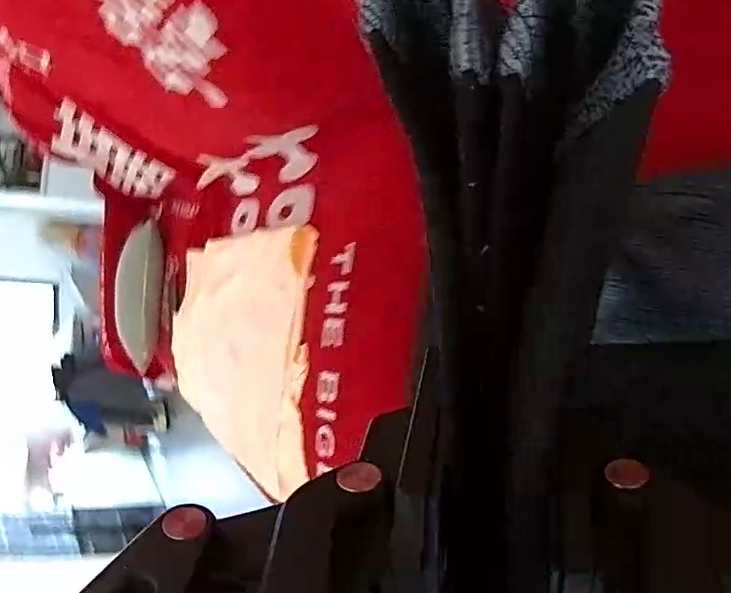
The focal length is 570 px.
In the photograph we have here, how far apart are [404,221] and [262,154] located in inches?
14.52

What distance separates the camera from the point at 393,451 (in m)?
0.097

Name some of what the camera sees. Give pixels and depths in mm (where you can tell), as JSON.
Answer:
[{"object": "pants", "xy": [508, 181]}, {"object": "orange-yellow garment", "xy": [238, 331], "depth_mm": 813}]

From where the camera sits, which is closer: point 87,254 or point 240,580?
point 240,580

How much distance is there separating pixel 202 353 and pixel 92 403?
4.104 m

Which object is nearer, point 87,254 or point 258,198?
point 258,198

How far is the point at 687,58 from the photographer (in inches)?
9.68

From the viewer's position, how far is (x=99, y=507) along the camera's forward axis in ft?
16.446

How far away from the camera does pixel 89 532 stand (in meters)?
4.866

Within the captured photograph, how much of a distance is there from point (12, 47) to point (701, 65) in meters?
0.881

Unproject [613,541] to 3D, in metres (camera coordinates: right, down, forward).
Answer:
(0.034, 0.037, 0.074)

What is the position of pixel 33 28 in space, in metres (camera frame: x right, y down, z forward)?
(-0.456, -0.319, 0.603)

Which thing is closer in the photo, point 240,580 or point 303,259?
point 240,580

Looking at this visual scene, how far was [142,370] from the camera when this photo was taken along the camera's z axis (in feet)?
5.098

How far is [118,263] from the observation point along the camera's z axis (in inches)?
62.91

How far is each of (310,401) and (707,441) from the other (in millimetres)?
457

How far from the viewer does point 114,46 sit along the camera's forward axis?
22.94 inches

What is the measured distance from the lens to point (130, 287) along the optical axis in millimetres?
1524
